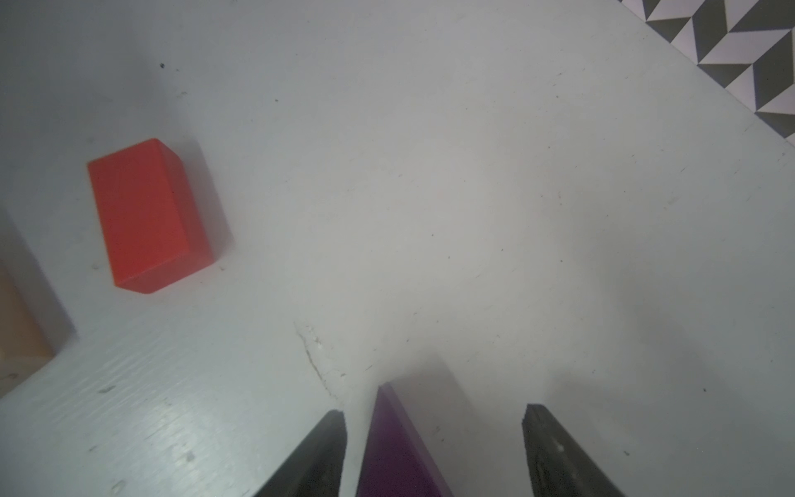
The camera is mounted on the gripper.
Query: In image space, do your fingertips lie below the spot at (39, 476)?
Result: No.
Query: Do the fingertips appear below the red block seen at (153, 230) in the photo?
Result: Yes.
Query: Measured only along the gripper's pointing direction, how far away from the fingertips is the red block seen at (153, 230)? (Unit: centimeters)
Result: 4.2 cm.
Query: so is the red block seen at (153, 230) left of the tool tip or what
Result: Yes.
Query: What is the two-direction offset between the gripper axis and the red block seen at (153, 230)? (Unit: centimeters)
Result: Left by 10.6 cm and up by 4.5 cm.
